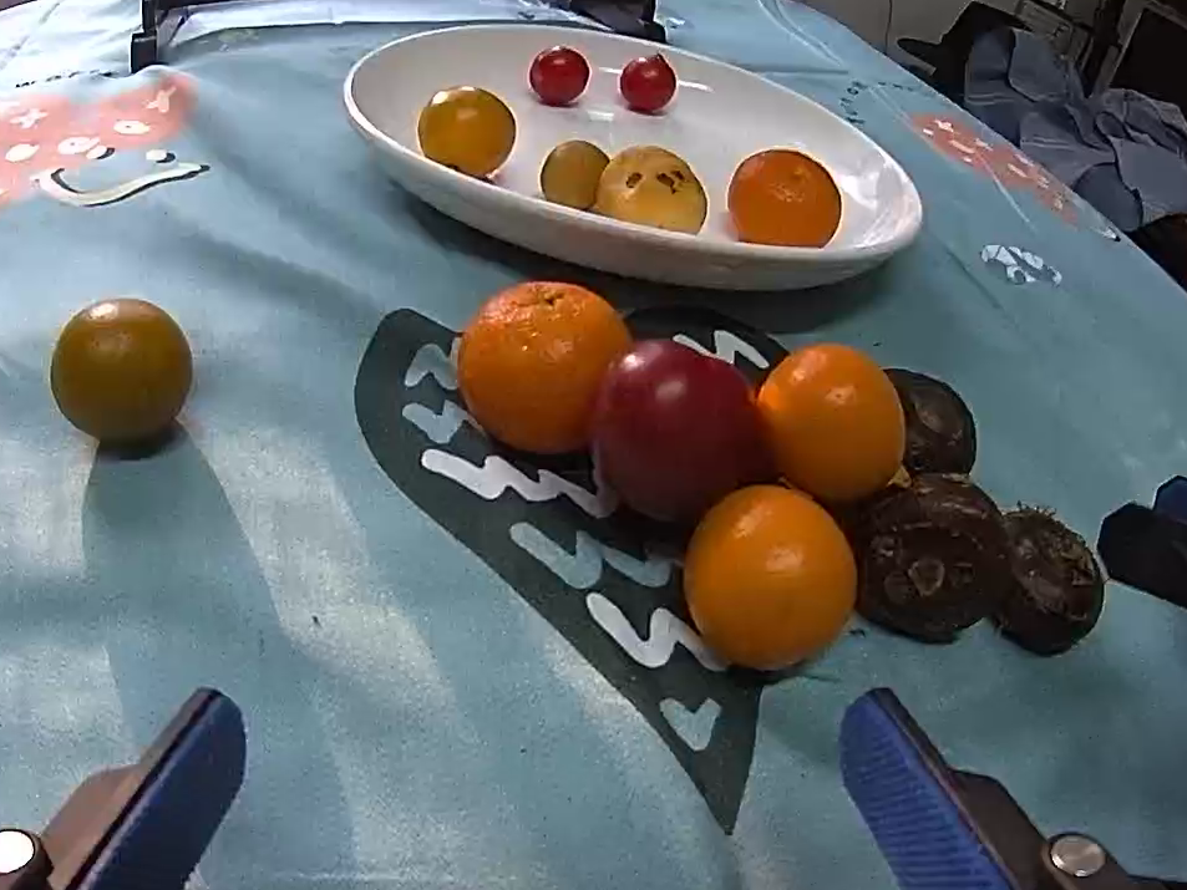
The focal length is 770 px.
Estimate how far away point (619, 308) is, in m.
0.25
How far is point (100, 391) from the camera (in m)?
0.16
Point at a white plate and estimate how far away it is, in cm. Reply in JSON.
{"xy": [729, 112], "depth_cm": 37.9}
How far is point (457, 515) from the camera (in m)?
0.18
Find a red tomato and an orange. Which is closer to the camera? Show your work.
Red tomato: pixel (556, 74), depth: about 34.6 cm
Orange: pixel (536, 354), depth: about 18.2 cm
Depths: 18.2 < 34.6
Closer: orange
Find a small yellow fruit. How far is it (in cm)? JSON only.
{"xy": [647, 186], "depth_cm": 24.0}
